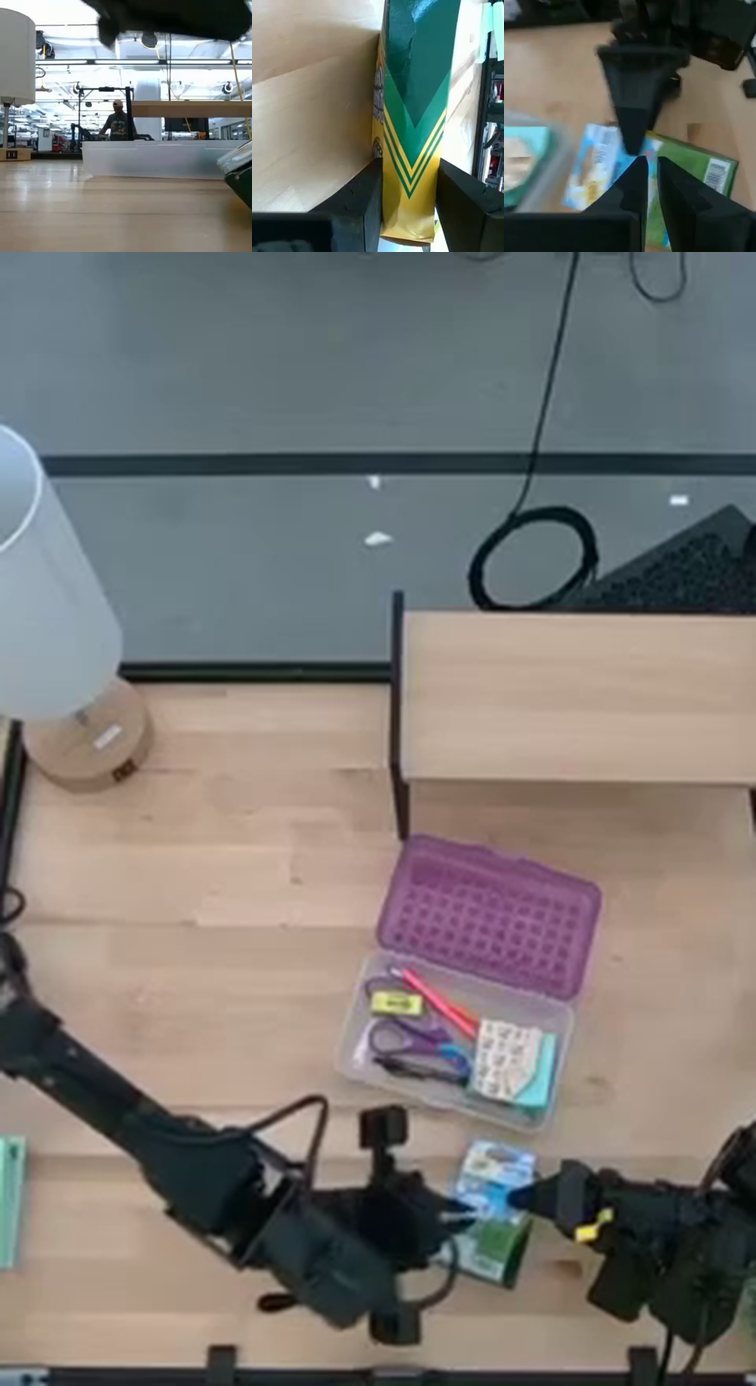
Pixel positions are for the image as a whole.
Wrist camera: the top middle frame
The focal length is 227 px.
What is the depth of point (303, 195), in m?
0.106
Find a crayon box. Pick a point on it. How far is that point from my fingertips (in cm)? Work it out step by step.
Where the fingertips would meet: at (406, 165), depth ~ 10.9 cm
Crayon box: at (415, 105), depth ~ 8.7 cm
Forward = object depth - fingertip depth = 8.7 - 10.9 = -2.2 cm
Right of the fingertips ~ 0.1 cm
Down from the fingertips ~ -2.7 cm
Straight-line distance = sqrt(forward**2 + right**2 + down**2) = sqrt((-2.2)**2 + 0.1**2 + (-2.7)**2) = 3.5 cm
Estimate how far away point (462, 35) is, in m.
0.311
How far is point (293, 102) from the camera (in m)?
0.093
